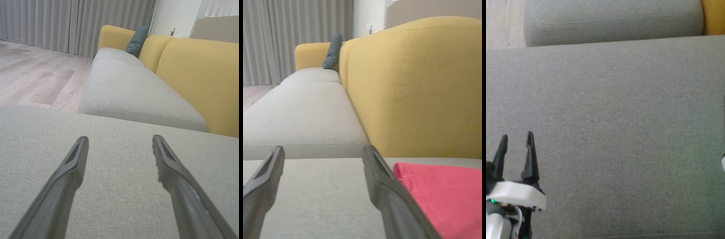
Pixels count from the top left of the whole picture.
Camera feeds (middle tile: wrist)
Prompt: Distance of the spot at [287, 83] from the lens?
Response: 155.6 cm

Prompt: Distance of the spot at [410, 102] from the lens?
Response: 54.6 cm

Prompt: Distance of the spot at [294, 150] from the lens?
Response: 58.5 cm

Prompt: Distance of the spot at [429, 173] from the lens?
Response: 29.0 cm

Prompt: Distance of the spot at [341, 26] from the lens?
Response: 357.5 cm

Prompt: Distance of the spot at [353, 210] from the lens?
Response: 28.9 cm

